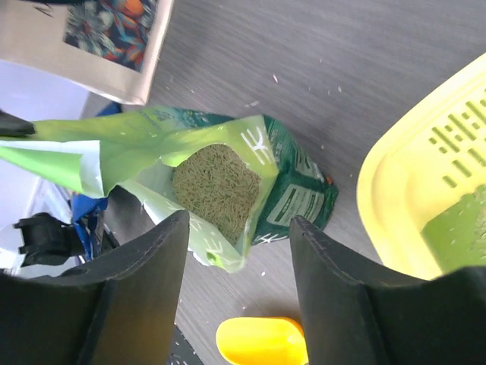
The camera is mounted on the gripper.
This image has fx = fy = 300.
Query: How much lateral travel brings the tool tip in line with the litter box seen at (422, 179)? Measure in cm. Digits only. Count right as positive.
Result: 13.8
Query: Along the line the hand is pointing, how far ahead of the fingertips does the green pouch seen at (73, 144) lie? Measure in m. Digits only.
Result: 0.040
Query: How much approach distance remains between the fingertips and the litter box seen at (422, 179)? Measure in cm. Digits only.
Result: 6.4
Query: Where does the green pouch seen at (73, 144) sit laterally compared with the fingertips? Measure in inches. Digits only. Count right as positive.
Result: -3.7
